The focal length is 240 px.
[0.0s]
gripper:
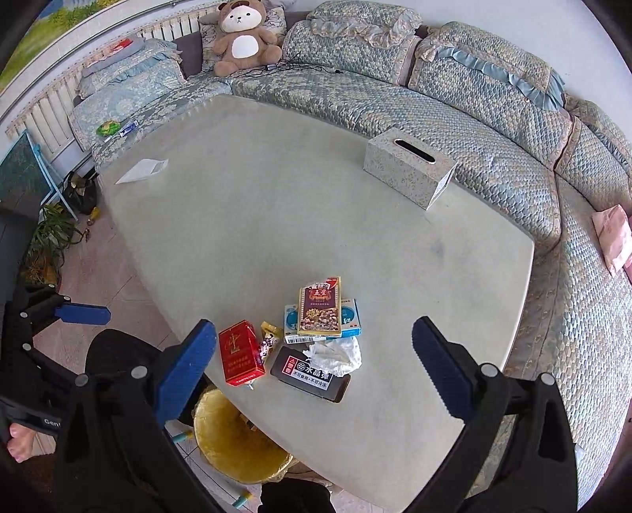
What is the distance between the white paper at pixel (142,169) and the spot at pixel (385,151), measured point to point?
68.2 cm
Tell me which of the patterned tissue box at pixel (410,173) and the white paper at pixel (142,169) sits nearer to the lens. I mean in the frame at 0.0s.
the patterned tissue box
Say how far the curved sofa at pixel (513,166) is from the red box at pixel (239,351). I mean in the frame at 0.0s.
111.0 cm
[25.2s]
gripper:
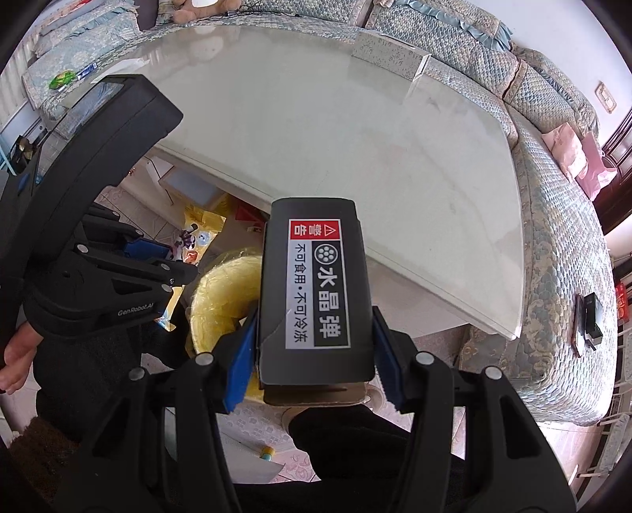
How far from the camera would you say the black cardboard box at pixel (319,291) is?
10.7 cm
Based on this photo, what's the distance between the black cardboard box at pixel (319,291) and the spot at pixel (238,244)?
54.8 cm
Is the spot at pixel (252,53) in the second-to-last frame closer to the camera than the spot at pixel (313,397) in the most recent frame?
no
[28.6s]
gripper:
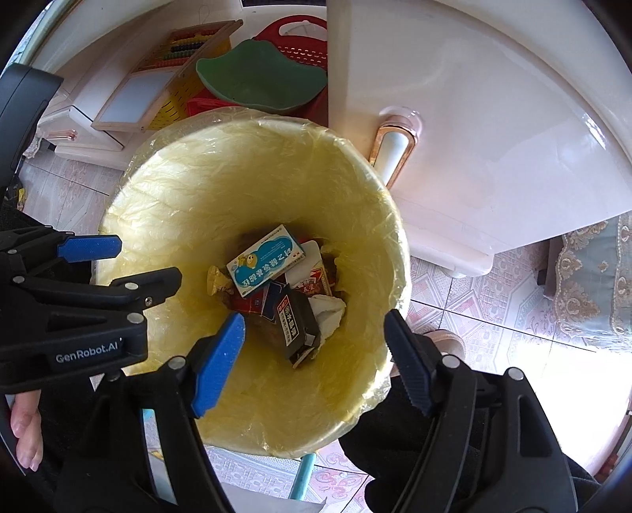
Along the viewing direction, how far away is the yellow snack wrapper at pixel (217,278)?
31.6 cm
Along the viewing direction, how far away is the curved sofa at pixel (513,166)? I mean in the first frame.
70.2 cm
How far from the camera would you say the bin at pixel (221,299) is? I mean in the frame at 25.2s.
45.0 cm
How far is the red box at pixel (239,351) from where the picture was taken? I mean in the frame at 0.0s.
31.2 cm
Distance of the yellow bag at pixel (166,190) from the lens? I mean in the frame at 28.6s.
19.4 cm
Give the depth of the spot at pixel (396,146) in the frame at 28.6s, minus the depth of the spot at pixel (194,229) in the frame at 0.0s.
-33.0 cm
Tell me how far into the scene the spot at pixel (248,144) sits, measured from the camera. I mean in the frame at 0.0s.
63.9 cm
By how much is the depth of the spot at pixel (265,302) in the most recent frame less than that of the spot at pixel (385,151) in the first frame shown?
12.4 cm
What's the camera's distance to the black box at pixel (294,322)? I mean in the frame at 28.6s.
29.1 cm
